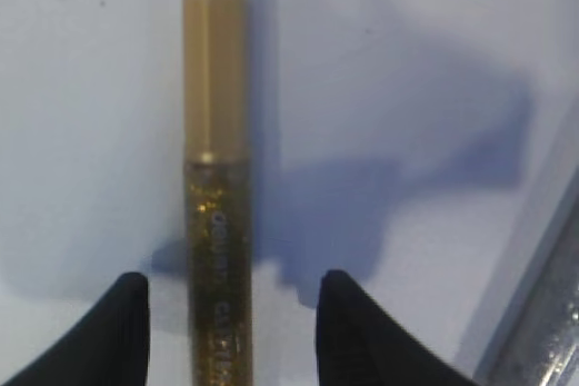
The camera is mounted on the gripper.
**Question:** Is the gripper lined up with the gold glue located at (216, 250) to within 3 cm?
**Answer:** yes

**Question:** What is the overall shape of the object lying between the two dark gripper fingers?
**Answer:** Long, thin and tube-like

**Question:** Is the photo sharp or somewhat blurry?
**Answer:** Somewhat blurry

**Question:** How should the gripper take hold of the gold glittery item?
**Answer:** Pinch it gently across its sides

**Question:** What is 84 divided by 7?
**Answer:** 84 divided by 7 is 12.

